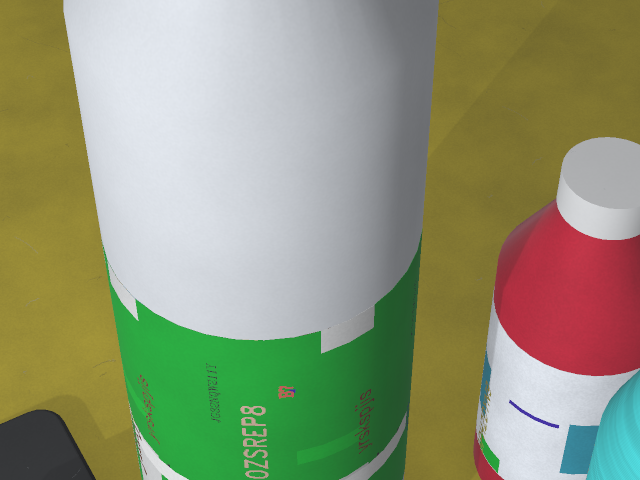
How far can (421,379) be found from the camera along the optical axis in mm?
549

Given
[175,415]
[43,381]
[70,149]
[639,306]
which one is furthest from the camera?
[70,149]

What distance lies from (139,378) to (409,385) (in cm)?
8.4

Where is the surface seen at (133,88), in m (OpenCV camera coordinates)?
(-0.041, -0.033, 0.312)

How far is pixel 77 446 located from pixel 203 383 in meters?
0.155

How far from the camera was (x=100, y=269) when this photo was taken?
1.927ft

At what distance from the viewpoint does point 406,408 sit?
437 mm

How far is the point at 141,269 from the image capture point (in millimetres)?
360

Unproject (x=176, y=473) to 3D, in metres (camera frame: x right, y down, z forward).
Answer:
(-0.042, 0.069, 0.424)

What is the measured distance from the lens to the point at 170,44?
30.5cm

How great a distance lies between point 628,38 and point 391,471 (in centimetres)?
32.0

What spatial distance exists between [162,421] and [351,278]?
0.085m

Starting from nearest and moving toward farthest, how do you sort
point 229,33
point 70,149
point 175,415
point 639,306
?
point 229,33, point 175,415, point 639,306, point 70,149

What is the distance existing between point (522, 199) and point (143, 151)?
12.43 inches

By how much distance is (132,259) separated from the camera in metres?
0.361

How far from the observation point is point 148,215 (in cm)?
34.1

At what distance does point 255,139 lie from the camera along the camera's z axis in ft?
1.025

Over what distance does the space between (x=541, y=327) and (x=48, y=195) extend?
0.860 ft

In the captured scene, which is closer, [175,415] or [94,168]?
[94,168]

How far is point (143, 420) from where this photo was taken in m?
0.421

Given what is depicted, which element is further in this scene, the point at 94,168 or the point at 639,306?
the point at 639,306

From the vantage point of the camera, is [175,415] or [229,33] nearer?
[229,33]

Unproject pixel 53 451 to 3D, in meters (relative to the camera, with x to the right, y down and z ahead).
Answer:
(-0.096, 0.076, 0.517)
